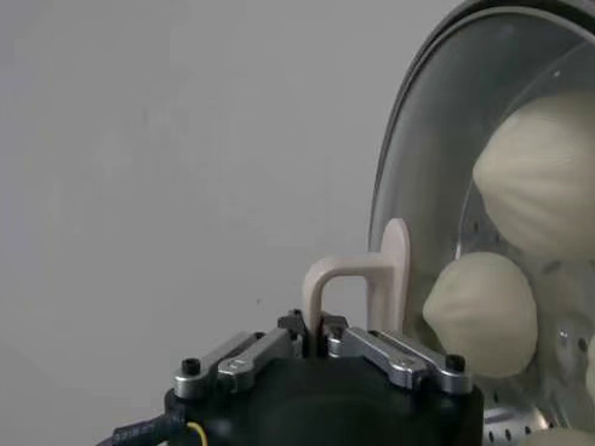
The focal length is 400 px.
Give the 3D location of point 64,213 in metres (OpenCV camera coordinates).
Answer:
(-0.279, -0.011, 0.468)

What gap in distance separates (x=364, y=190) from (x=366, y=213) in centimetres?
2.8

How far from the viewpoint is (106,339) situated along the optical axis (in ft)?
1.604

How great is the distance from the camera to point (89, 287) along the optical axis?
1.575 ft

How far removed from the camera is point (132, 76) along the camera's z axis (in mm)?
453

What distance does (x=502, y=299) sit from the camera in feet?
0.734

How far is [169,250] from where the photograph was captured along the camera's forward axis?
47.9cm

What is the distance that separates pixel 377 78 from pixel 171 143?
0.829 ft

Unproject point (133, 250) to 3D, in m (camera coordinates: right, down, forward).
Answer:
(-0.198, 0.033, 0.477)

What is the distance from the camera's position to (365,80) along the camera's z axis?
466mm

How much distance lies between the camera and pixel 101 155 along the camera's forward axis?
0.463m

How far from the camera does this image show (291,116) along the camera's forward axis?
0.467m

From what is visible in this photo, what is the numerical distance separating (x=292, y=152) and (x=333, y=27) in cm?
14.9

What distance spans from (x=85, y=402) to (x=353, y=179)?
1.442 feet

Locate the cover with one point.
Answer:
(432, 182)
